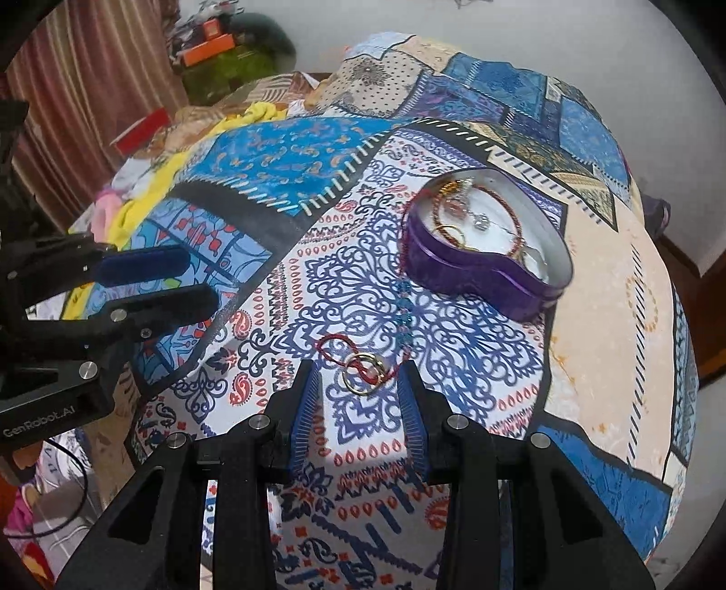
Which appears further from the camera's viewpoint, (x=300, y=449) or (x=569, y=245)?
(x=569, y=245)

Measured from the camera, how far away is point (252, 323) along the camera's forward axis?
14.7cm

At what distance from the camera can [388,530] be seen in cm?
8.1

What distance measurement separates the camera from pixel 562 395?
4.25 inches

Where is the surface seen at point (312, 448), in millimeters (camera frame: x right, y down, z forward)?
(-18, 64, 108)

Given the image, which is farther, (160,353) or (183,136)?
(183,136)

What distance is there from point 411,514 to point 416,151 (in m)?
0.246

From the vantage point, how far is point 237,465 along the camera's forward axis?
5.8cm

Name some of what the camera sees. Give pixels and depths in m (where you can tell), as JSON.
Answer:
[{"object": "purple heart-shaped tin", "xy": [481, 268], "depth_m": 0.125}, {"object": "blue beaded chain", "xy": [405, 309]}]

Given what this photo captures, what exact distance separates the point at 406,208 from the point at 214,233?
0.430 ft

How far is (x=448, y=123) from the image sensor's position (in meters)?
0.222

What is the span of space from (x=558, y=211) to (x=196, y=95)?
1.891 meters

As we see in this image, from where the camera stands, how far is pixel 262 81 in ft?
2.805

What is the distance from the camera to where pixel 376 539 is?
0.079 m

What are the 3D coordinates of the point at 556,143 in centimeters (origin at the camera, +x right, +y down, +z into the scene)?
(41.8, -32.3, 39.6)

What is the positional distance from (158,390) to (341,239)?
141mm

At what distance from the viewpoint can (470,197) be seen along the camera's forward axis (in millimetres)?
150

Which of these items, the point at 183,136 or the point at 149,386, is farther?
the point at 183,136
